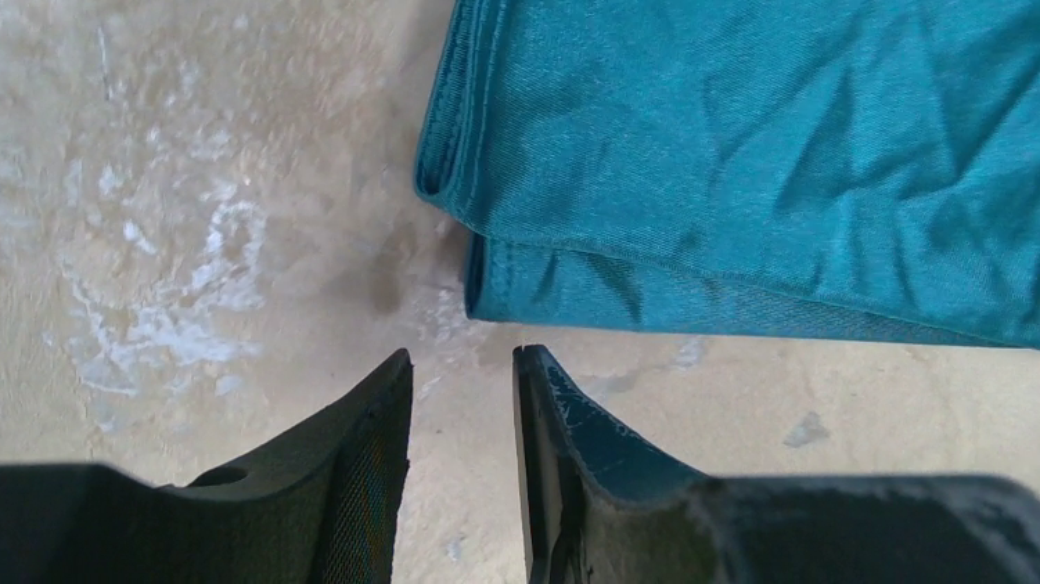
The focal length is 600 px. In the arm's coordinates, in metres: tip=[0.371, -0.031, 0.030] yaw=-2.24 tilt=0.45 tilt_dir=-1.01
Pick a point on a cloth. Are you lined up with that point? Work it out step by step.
Cloth: at (752, 133)
Spot straight below the gripper: (463, 317)
Gap right in the image ≈ 0.078 m
Gap up in the image ≈ 0.049 m
Image right, in the arm's axes = (cos(yaw), sin(yaw)) = (cos(-2.24), sin(-2.24)) = (-0.620, -0.784)
Image up, in the arm's axes = (-sin(yaw), cos(yaw)) = (0.784, -0.620)
Move = gap right × image right + gap up × image up = 0.078 × (-0.620, -0.784) + 0.049 × (0.784, -0.620) = (-0.010, -0.092) m
New position = tip + move = (0.371, -0.031) + (-0.010, -0.092) = (0.361, -0.123) m
Length of the move = √((-0.010)² + (-0.092)²) = 0.093 m
Lined up (within 0.02 m)? 0.093 ≥ 0.02, so no
